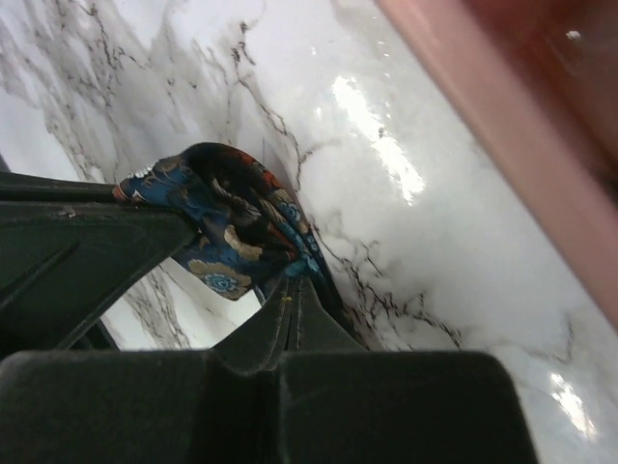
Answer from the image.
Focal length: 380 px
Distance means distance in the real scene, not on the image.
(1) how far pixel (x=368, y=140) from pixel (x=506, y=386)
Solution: Roughly 10.7cm.
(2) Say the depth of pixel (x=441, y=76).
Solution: I'd say 10.9cm.
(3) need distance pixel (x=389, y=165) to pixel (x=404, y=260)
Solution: That's roughly 3.4cm.
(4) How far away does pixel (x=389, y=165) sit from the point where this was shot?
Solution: Estimated at 12.8cm.
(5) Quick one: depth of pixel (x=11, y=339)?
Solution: 12.5cm from the camera.
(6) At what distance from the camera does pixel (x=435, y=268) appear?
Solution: About 13.0cm.
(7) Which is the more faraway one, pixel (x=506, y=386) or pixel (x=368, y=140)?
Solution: Pixel (x=368, y=140) is farther.
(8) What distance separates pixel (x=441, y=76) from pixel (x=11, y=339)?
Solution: 16.1cm or so.
